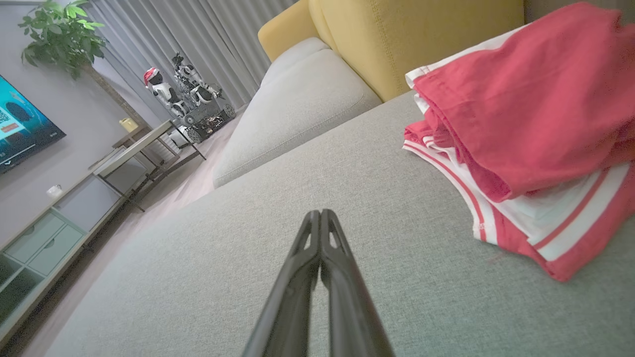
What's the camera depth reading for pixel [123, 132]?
2.93 m.
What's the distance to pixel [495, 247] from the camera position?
0.17 m.
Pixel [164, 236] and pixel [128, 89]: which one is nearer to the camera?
Pixel [164, 236].
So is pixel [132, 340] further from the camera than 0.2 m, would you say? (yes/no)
Yes.
